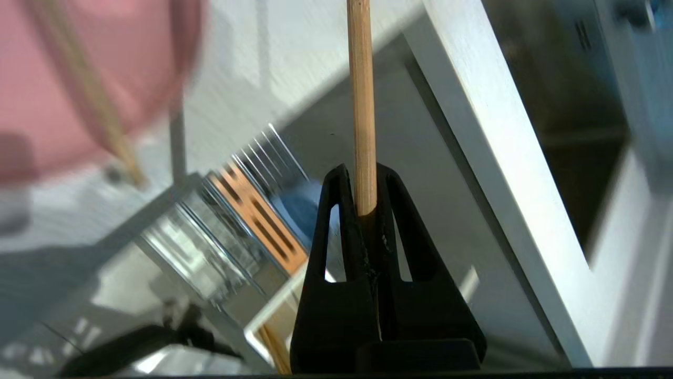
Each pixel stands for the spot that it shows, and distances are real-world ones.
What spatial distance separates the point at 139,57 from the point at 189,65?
0.086 ft

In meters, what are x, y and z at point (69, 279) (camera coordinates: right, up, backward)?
(-0.133, -0.044, -0.172)

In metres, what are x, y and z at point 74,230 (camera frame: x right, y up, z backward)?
(-0.133, -0.020, -0.176)

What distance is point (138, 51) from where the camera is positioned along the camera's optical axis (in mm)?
194

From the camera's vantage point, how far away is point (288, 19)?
25.4 cm

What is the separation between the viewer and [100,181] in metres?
0.183

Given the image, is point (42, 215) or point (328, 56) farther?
point (328, 56)

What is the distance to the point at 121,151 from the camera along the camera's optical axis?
18.8 centimetres

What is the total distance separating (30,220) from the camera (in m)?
0.166

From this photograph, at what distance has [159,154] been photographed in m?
0.199

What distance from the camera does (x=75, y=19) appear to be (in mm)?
180

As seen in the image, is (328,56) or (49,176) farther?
(328,56)

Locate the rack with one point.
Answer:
[210,247]

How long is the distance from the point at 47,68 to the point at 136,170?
0.063 meters

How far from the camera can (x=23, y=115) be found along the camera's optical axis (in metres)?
0.166

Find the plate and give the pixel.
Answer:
(151, 46)

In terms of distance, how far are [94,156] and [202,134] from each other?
0.193 ft

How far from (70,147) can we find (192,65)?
0.258ft
